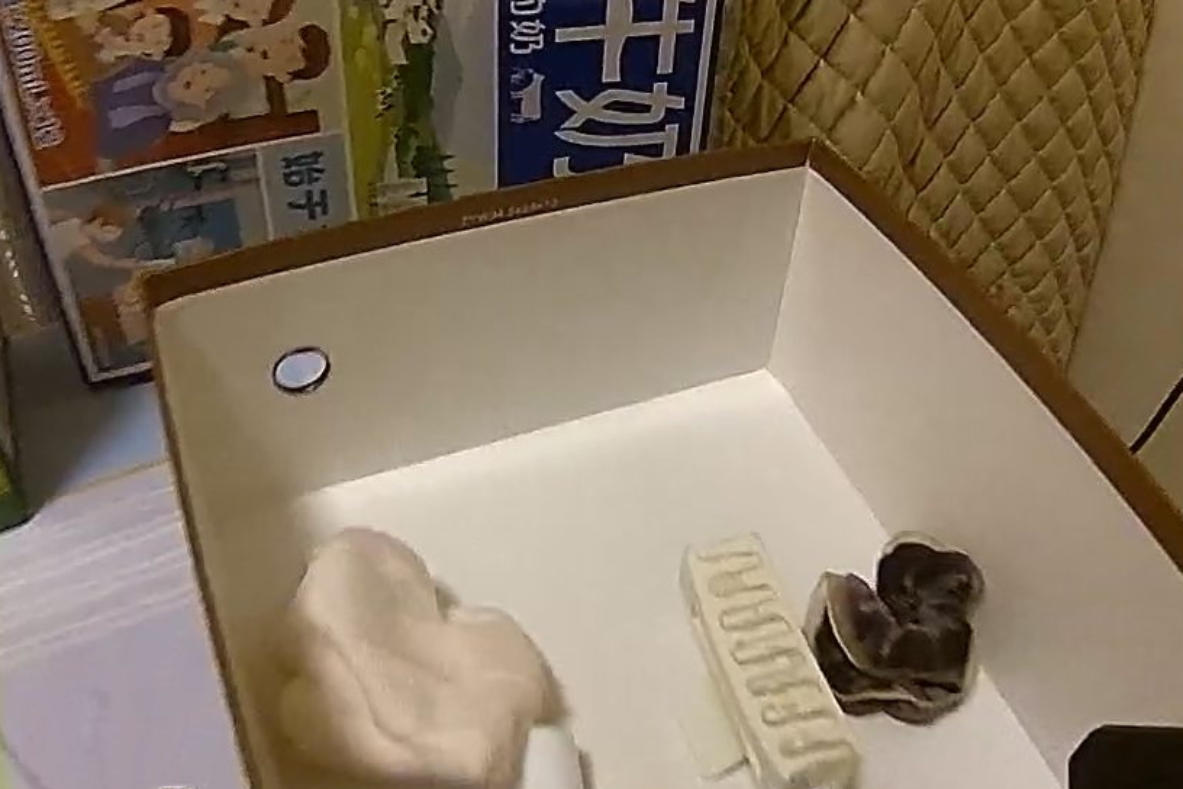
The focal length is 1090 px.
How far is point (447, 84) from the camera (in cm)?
38.1
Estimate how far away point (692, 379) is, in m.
0.438
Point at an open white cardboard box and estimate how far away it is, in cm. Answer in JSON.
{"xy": [529, 306], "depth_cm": 37.8}
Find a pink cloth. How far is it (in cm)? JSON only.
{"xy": [408, 664], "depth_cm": 30.4}
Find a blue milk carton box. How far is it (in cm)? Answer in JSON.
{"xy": [371, 48], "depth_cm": 36.0}
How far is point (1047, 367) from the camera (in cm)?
29.5
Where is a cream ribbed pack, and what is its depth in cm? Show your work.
Position in the image: (769, 664)
Edges: (717, 690), (813, 652)
Span in the image = √((813 − 717)² + (690 − 652)²) = 103 px
True span ≈ 3.1 cm
Depth = focal length × true span ÷ span in the image = 1090 × 3.1 ÷ 103 = 32.8 cm
